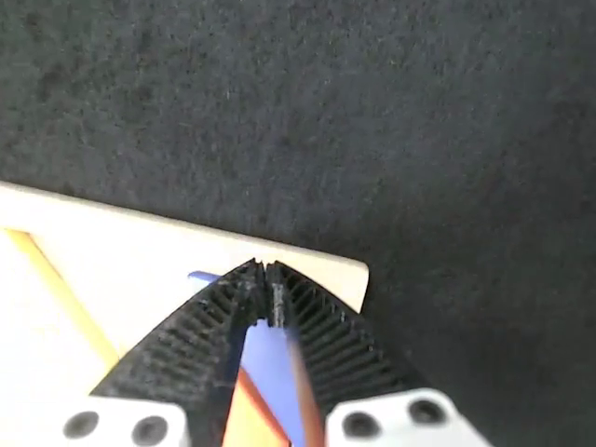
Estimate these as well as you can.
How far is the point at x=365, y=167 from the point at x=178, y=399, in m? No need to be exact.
That's roughly 0.09 m.
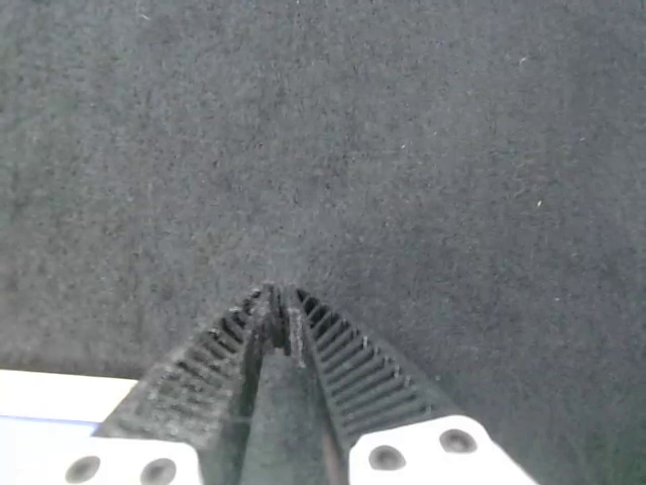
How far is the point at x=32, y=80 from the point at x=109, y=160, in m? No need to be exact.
That's roughly 0.04 m.
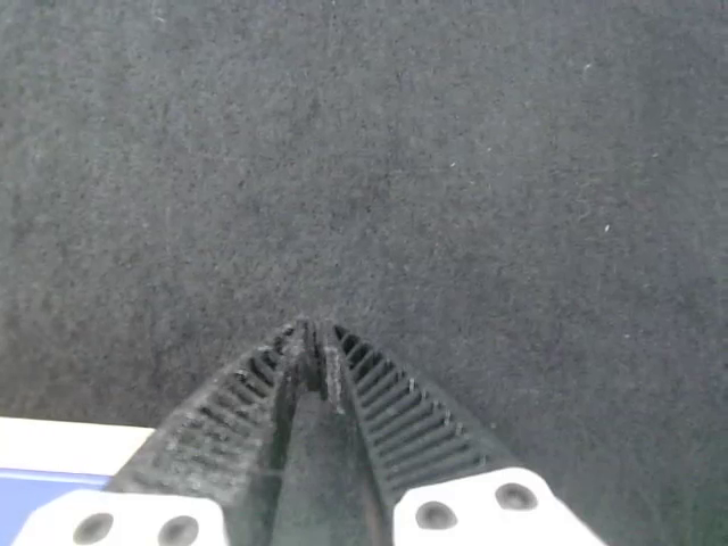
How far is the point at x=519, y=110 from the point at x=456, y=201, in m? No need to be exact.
That's roughly 0.03 m.
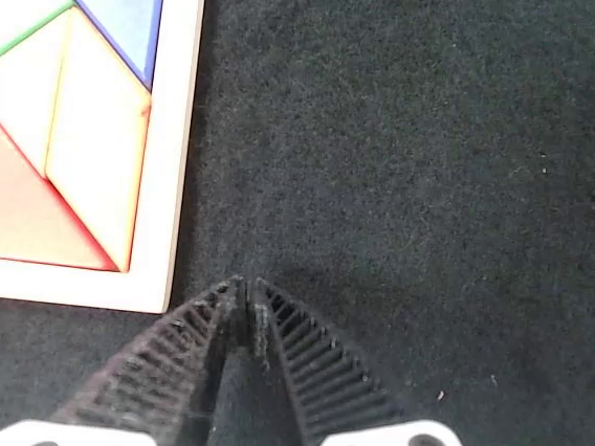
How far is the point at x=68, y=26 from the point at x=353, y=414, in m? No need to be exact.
That's roughly 0.13 m.
